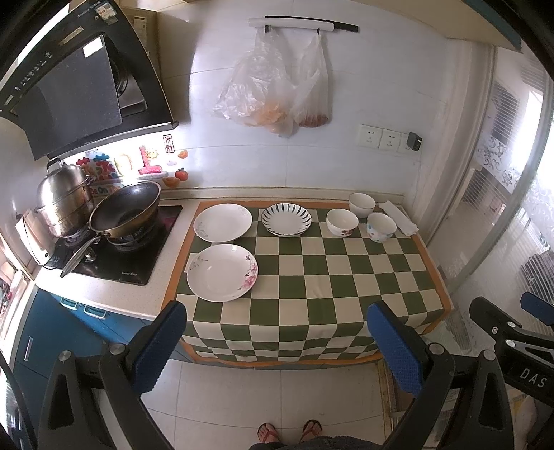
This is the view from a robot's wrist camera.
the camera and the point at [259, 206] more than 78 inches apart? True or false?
False.
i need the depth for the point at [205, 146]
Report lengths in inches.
30.8
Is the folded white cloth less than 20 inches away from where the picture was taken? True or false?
False.
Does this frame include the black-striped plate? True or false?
True.
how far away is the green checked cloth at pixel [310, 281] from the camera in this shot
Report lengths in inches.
23.7
